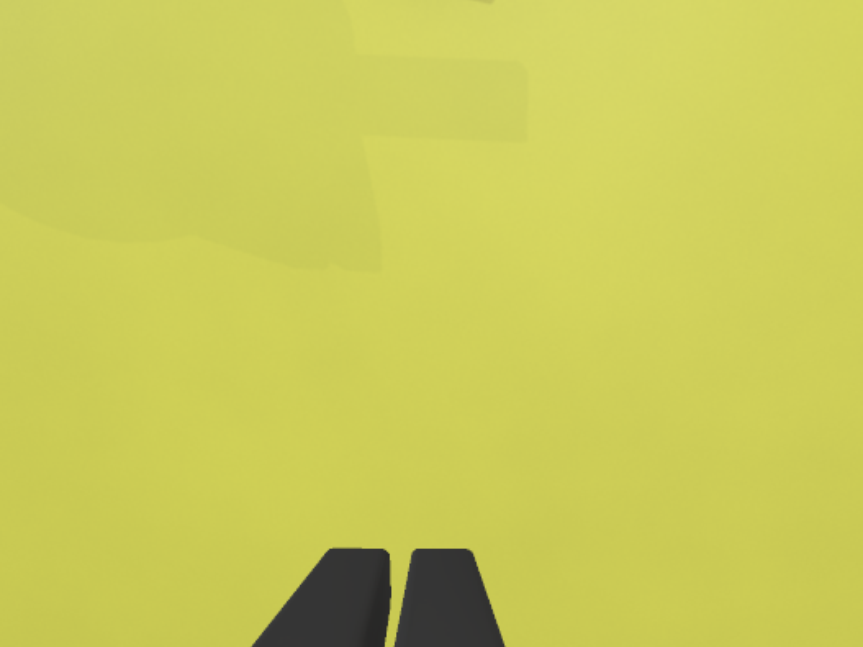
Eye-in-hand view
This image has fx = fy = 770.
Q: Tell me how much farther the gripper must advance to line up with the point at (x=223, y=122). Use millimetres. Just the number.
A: 70
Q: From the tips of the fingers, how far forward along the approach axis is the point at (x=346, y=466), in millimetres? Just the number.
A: 68
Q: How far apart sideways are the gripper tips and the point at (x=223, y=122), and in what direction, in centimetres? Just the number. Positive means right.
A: -4.0
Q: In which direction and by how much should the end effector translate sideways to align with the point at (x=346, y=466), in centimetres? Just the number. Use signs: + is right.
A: -2.0
